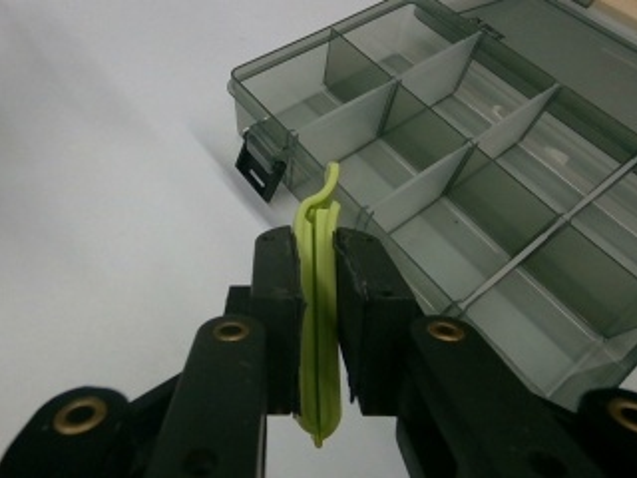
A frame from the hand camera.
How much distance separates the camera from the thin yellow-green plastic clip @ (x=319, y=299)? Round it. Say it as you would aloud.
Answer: nine centimetres
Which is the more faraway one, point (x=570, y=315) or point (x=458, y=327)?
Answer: point (x=570, y=315)
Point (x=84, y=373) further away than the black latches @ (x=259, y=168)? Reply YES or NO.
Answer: NO
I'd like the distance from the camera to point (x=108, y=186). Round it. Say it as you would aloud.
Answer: twenty-one centimetres
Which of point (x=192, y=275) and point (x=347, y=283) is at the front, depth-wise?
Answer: point (x=347, y=283)
